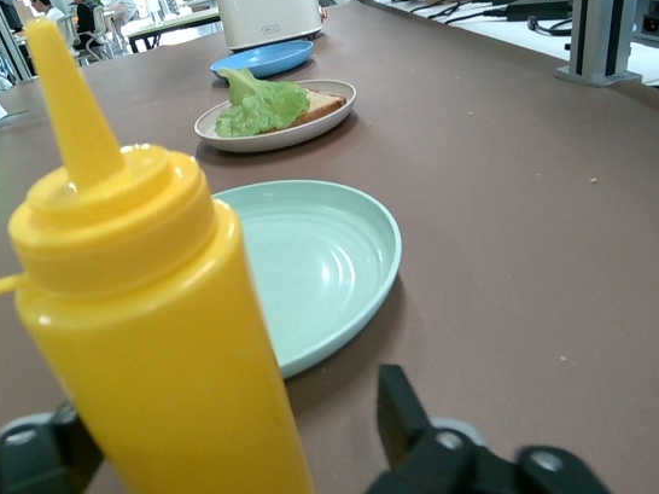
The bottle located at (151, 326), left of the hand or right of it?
left
